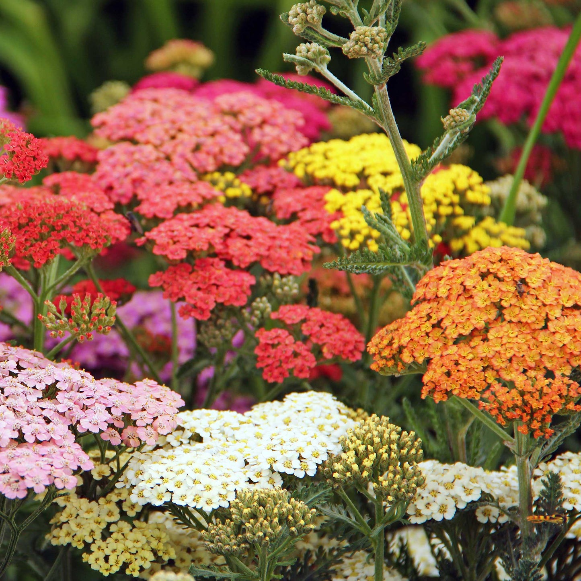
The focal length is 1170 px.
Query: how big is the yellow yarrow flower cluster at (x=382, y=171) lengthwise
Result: 3 in
